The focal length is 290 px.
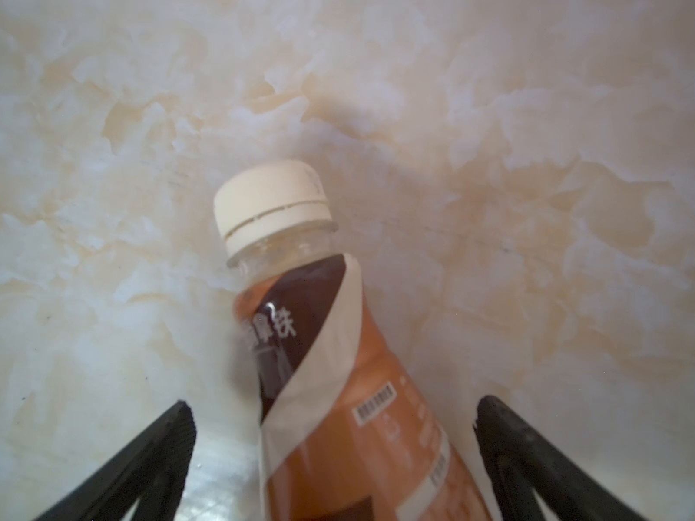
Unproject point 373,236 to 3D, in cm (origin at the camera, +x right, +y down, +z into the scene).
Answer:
(1.0, -0.9, 11.5)

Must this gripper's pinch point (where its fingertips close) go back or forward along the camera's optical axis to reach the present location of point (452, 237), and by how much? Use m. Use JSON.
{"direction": "forward", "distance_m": 0.019}

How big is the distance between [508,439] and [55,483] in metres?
0.16

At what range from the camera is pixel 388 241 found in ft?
0.38

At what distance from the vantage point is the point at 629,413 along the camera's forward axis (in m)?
0.11

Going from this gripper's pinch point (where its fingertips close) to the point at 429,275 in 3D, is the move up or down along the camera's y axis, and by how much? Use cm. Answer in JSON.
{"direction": "up", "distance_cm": 4.1}

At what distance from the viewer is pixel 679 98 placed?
11.8 cm

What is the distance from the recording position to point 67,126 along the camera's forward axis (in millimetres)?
118

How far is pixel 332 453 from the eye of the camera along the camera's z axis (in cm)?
6.4

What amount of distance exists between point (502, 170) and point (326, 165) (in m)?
0.07

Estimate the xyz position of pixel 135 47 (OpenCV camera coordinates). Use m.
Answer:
(-0.092, -0.087, 0.119)

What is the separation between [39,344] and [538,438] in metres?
0.17

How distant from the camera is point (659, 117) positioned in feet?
0.39

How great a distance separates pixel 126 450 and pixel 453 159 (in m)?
0.13

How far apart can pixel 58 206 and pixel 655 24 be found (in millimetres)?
253

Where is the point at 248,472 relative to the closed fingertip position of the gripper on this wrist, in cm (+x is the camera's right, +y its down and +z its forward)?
(-3.1, 2.7, 1.4)

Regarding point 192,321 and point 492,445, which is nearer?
point 492,445

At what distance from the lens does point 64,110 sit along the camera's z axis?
118mm

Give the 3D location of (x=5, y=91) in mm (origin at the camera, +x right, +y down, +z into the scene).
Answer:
(-151, -70, 118)

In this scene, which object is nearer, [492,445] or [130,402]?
[492,445]

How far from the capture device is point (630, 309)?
114 millimetres

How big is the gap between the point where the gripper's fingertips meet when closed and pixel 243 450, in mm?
41

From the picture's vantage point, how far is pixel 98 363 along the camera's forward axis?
113mm

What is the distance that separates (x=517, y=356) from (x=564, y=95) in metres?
0.10

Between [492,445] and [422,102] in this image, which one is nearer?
[492,445]
